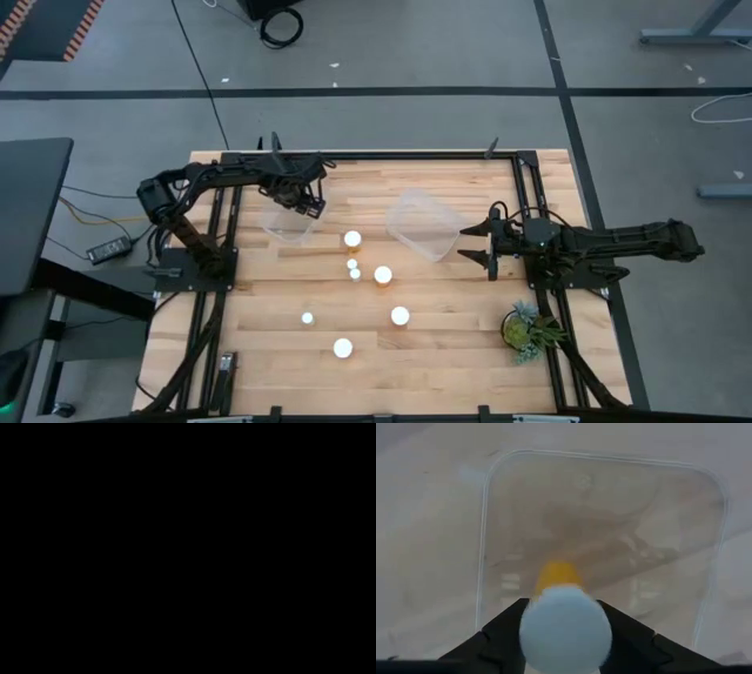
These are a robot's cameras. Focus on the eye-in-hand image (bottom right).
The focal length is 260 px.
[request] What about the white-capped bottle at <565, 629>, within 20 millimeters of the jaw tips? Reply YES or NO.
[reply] NO
